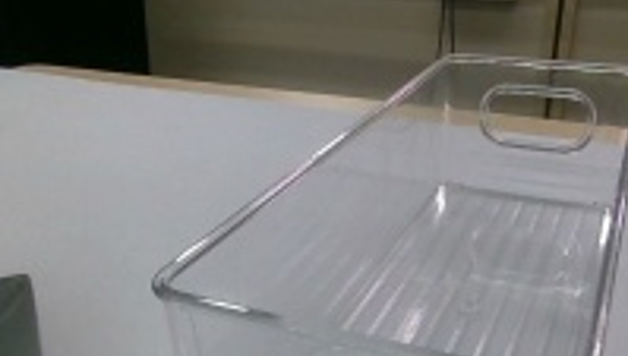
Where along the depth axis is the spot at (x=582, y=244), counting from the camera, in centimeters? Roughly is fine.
32 cm.
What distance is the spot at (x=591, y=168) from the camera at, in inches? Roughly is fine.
14 in.
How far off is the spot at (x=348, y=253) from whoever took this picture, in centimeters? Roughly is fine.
27 cm.
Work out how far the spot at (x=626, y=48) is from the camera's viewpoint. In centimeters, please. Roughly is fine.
146 cm.
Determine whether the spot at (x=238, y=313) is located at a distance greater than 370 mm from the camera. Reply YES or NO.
NO.
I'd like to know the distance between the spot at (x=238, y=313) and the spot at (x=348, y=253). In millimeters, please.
127 mm.
